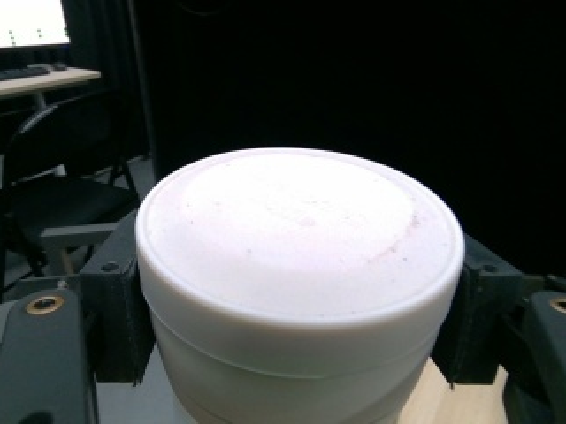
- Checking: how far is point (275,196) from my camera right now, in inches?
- 3.2 inches.
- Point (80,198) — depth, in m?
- 1.231 meters.
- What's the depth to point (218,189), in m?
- 0.082 meters.
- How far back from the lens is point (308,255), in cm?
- 6.5 centimeters.
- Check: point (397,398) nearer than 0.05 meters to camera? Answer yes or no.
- No.
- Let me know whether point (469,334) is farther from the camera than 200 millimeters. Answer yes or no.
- No.
